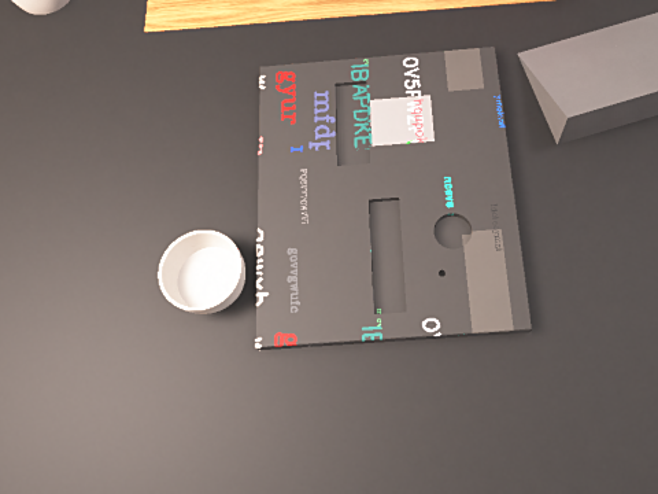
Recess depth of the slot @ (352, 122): 0.4 centimetres
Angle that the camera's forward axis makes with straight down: 21°
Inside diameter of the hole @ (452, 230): 2.4 centimetres
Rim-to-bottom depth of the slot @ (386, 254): 0.5 centimetres
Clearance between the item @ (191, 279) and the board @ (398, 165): 0.7 centimetres
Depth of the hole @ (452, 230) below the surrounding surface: 0.5 centimetres
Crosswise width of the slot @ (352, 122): 2.2 centimetres
